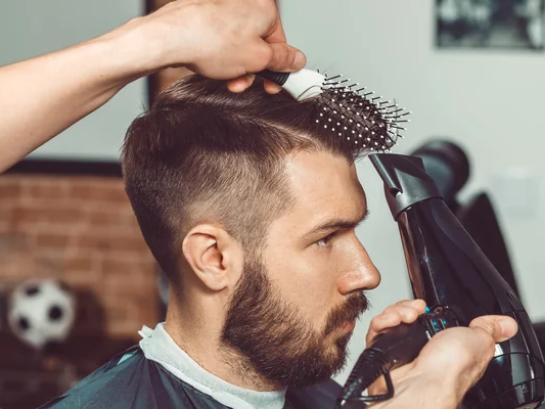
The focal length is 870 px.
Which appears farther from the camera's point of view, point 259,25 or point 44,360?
point 44,360

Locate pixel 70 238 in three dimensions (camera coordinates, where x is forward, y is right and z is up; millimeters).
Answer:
(3794, -883, -149)

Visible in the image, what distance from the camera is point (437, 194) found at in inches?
45.7

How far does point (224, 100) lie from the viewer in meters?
1.25

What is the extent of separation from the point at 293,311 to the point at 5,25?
2.94 meters

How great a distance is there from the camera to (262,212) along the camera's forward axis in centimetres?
124

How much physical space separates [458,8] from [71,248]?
1.91 meters

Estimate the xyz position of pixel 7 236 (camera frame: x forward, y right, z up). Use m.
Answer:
(3.86, -1.17, -0.14)

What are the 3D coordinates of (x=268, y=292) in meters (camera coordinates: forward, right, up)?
(1.24, -0.01, -0.13)

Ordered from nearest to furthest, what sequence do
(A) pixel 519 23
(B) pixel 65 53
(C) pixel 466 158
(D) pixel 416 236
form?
(B) pixel 65 53, (D) pixel 416 236, (C) pixel 466 158, (A) pixel 519 23

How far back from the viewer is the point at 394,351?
39.8 inches

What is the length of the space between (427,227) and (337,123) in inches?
8.6

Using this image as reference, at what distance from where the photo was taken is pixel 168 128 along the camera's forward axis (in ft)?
4.09

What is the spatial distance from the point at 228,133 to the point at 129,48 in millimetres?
331

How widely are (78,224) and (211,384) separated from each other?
265cm

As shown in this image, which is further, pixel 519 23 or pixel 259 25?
pixel 519 23

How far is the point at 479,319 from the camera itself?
1.09 metres

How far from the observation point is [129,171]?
1299 mm

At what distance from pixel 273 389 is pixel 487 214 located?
98 cm

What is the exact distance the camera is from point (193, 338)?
4.20ft

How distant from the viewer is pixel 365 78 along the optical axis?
3.38m

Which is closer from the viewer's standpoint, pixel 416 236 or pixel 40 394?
pixel 416 236

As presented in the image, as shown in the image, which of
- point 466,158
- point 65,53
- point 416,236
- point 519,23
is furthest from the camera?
point 519,23
